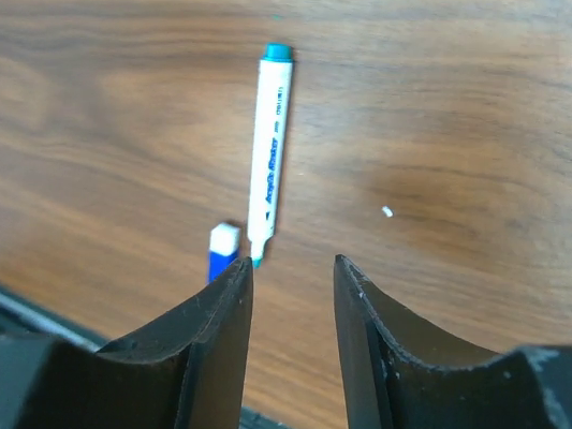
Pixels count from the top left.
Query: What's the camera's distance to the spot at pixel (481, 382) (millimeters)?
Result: 39 mm.
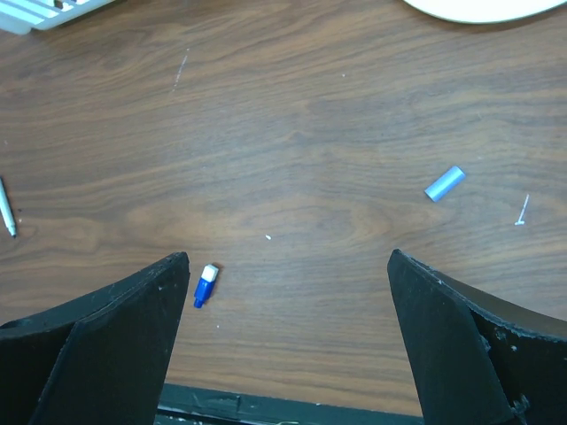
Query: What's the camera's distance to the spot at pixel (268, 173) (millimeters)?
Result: 329 mm.
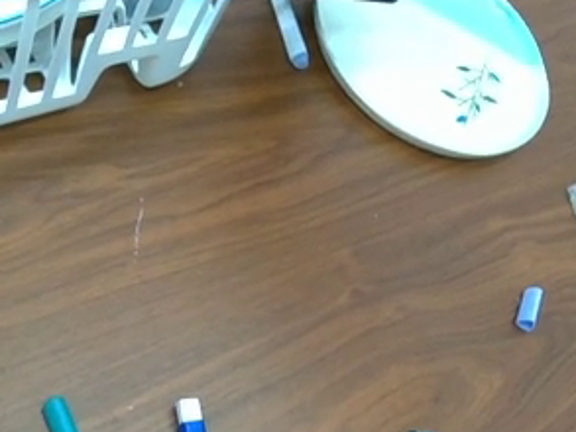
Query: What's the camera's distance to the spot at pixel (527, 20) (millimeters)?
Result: 726 mm.
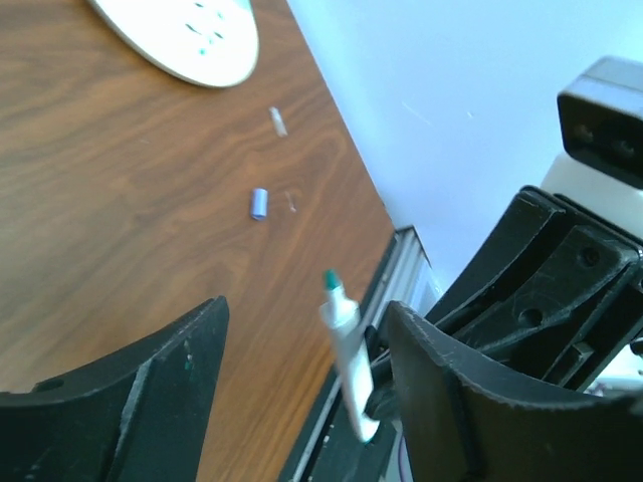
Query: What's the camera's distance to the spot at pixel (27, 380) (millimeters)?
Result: 217 mm.
